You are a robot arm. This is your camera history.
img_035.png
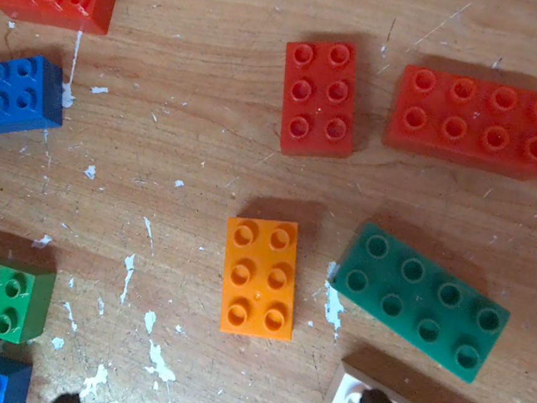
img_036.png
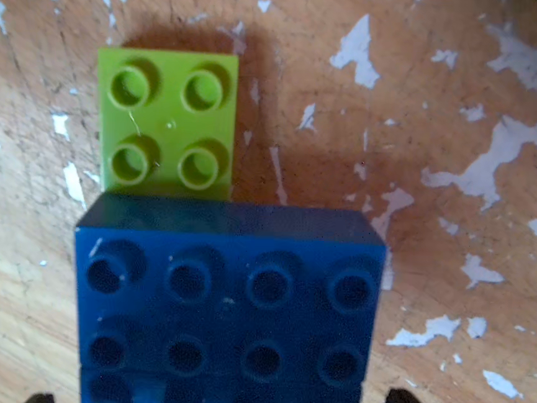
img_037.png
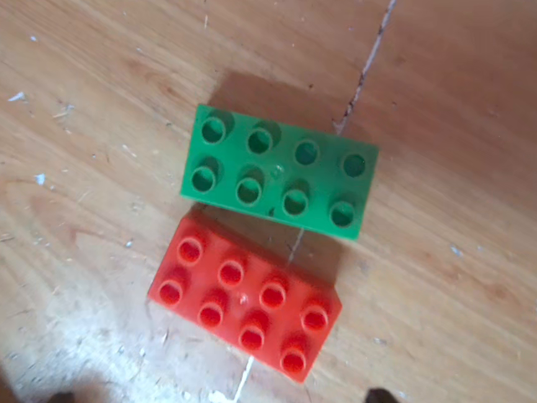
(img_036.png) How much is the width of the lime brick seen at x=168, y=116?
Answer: 3.2 cm
